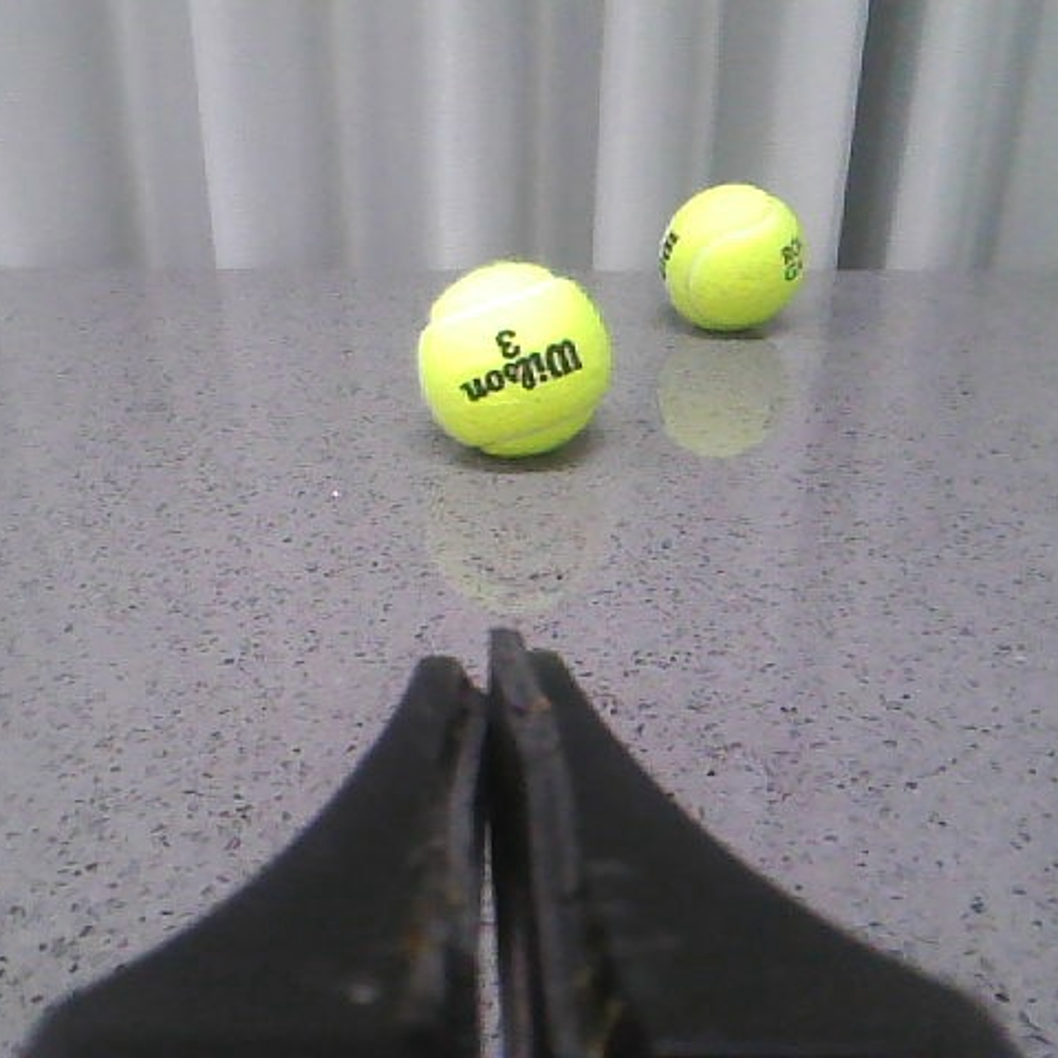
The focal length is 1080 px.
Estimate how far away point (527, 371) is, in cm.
35.8
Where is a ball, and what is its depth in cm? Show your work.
Position in the image: (512, 347)
Endpoints: (417, 359), (609, 359)
Span in the image = 609 - 417 = 192 px
True span: about 6.7 cm
Distance from the camera = focal length * true span / span in the image = 1080 * 6.7 / 192 = 37.7 cm
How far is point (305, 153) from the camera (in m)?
0.649
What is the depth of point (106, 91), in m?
0.649
